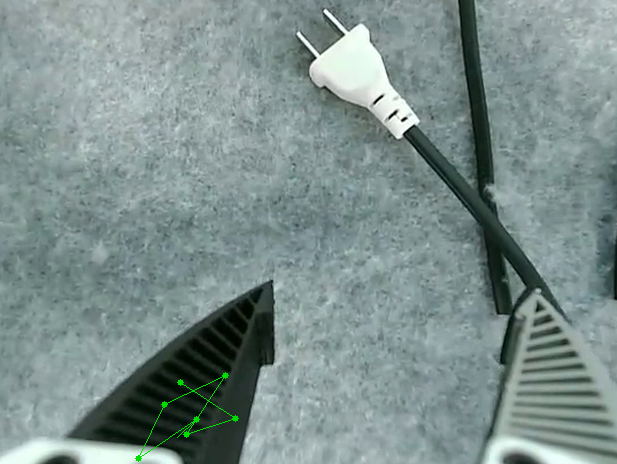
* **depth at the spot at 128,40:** 0.188 metres
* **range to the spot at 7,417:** 0.173 metres
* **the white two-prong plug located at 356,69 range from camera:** 0.172 metres
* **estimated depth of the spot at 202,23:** 0.188 metres
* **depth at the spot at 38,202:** 0.181 metres
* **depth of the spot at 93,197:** 0.181 metres
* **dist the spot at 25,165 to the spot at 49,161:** 0.008 metres
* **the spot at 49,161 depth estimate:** 0.183 metres
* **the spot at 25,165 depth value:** 0.183 metres
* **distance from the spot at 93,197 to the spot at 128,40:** 0.059 metres
